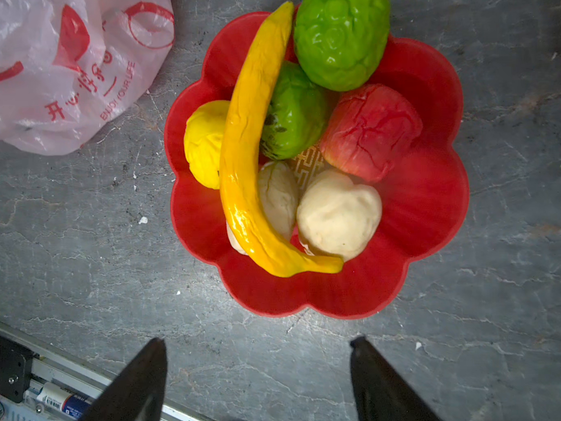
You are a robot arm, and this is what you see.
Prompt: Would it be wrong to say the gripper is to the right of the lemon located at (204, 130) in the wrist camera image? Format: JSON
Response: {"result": "no"}

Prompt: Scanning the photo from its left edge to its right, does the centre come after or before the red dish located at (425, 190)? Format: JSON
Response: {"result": "before"}

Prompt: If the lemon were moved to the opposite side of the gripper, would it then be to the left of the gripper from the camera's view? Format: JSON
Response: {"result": "no"}

